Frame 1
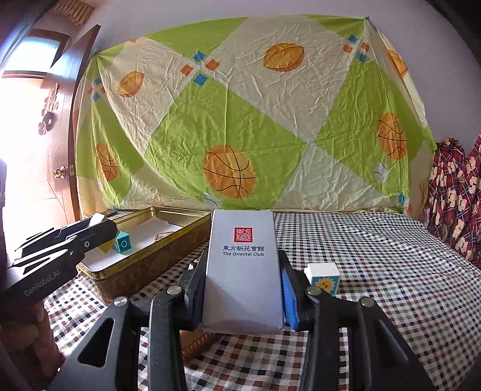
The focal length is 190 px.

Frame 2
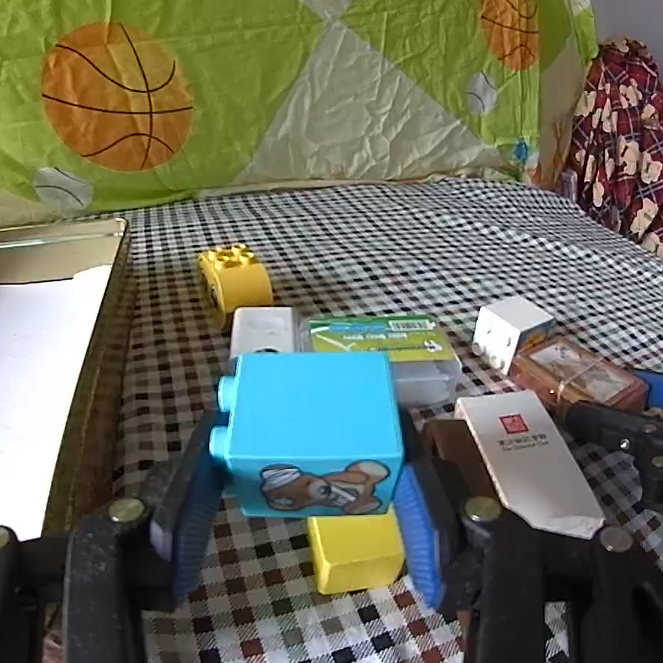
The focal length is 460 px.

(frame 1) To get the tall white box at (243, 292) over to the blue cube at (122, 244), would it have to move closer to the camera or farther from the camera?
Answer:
Farther
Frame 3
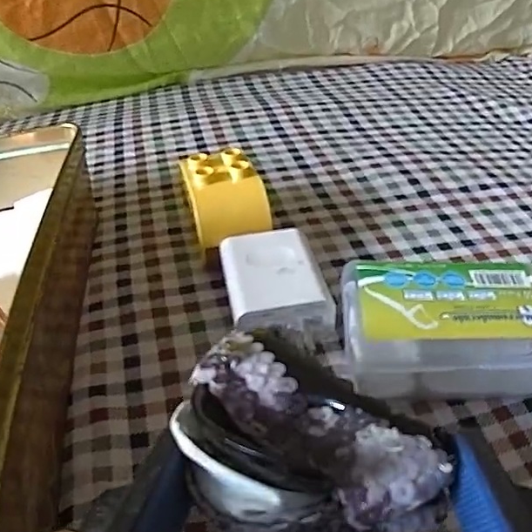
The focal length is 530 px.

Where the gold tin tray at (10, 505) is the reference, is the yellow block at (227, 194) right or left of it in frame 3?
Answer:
Right
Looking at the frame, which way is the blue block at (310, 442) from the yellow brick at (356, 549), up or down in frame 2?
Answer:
Up
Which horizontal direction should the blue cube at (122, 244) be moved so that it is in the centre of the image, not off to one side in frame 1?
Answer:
Right
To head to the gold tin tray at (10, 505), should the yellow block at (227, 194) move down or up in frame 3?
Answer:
Down
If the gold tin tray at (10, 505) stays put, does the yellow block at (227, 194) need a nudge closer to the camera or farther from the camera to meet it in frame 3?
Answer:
Closer
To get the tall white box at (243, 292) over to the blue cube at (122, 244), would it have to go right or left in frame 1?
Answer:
Left
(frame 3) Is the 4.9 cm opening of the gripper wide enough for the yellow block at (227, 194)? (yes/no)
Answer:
Yes
